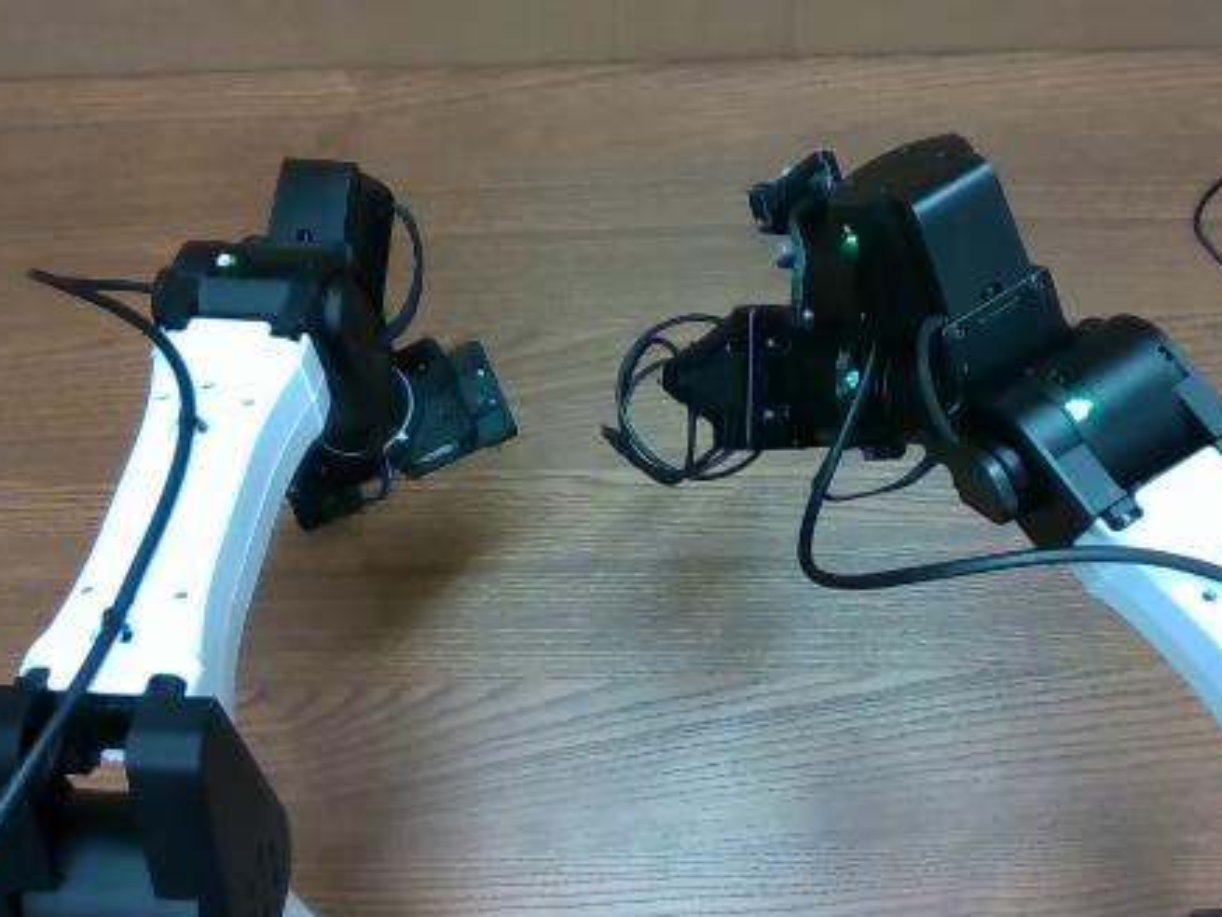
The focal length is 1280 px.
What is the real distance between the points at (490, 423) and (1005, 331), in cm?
34.3
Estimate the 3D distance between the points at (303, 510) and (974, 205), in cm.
44.6
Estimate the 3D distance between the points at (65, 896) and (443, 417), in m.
0.340
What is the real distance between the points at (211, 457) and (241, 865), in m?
0.154
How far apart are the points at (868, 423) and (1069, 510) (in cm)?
12.8
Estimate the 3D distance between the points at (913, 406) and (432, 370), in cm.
31.3
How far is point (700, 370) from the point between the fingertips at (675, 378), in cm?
2.1
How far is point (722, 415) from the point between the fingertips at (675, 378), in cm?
9.2
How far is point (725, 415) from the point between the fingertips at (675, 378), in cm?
9.4
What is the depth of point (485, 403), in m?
0.745
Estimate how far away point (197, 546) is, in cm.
47.1
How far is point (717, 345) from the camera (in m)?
0.628
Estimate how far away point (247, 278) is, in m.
0.551
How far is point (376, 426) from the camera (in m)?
0.680
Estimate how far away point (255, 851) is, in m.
0.470
